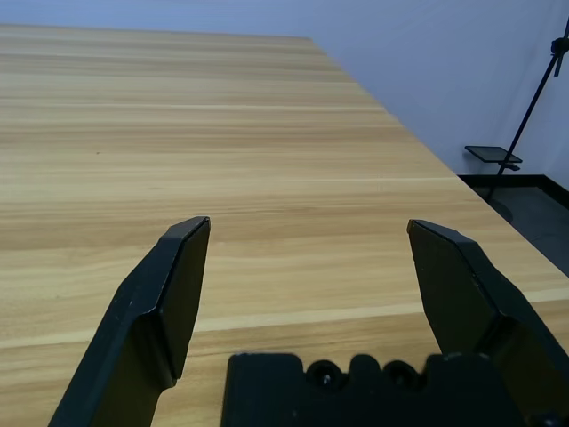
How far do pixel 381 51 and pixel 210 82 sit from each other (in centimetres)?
77.0

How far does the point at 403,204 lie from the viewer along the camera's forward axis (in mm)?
320

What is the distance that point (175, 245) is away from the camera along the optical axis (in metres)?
0.10

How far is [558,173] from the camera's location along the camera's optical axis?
1.59 meters

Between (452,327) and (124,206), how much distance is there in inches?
10.38

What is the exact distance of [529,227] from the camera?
149.7 centimetres

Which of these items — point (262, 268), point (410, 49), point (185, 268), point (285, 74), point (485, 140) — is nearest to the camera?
point (185, 268)

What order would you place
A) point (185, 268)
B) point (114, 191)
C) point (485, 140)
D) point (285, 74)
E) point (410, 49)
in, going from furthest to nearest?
point (485, 140)
point (410, 49)
point (285, 74)
point (114, 191)
point (185, 268)

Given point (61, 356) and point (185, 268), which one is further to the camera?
point (61, 356)

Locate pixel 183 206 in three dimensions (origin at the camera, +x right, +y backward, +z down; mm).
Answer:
(-80, -291, -5)

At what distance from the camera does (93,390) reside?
62 millimetres

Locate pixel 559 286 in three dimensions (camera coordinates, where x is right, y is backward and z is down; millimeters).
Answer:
(202, -250, 53)

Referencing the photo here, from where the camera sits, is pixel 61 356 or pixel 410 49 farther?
pixel 410 49

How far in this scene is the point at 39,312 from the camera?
0.20 meters

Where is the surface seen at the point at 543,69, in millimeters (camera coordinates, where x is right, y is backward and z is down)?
(1004, -1319, -545)

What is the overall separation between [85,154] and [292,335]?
0.957ft

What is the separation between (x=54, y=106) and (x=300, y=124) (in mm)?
322

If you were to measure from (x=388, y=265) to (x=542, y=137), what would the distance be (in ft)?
5.53

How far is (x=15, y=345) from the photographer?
0.604ft

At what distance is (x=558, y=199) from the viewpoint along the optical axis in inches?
64.13

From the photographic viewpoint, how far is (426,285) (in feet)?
0.37

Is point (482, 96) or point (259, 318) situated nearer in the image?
point (259, 318)

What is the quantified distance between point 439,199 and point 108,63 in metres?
0.56
